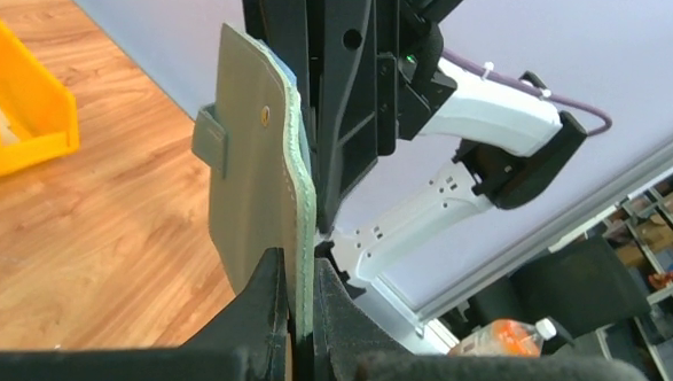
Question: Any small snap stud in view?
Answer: yes

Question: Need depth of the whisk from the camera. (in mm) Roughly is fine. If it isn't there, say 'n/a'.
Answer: n/a

